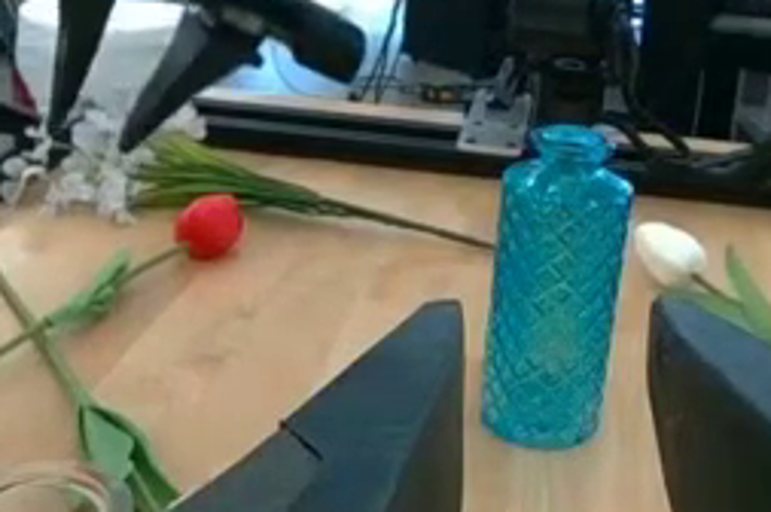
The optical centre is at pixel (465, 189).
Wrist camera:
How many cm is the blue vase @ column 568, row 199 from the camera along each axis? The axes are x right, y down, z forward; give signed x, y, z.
(4.1, 0.4, 39.2)
